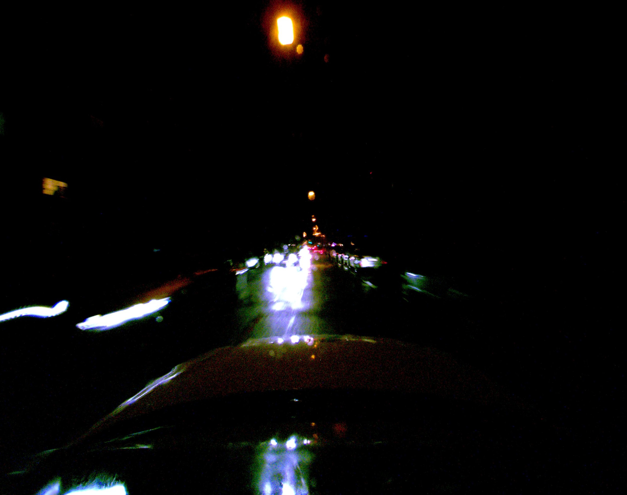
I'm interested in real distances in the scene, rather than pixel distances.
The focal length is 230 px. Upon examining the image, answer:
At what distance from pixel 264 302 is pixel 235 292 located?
862mm

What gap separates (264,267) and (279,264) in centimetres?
214

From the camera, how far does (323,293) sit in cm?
773

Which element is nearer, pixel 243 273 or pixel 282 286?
pixel 243 273

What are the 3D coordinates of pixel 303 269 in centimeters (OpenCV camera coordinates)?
(-105, 167, 1675)

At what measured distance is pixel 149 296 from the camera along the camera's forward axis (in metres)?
3.58

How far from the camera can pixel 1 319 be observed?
5.63 m

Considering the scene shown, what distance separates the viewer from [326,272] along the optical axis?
14354 mm

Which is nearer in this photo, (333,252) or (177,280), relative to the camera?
(177,280)

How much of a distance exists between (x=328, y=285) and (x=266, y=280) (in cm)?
332

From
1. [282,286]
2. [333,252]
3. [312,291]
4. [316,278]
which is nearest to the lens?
[312,291]

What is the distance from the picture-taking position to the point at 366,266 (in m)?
13.6

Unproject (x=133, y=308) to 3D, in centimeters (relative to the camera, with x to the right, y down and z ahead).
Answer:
(-270, 90, 342)

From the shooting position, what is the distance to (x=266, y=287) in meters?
9.02

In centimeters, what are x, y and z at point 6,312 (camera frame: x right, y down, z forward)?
(-832, 175, 627)

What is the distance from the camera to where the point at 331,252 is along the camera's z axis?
30.0m

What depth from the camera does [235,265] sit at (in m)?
6.65

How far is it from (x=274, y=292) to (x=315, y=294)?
1.44 metres

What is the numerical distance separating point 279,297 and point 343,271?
336 inches

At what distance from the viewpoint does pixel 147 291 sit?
3.73m

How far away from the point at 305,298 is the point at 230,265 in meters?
2.43

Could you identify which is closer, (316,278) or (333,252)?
(316,278)

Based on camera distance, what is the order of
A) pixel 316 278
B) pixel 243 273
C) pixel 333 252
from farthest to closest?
pixel 333 252
pixel 316 278
pixel 243 273
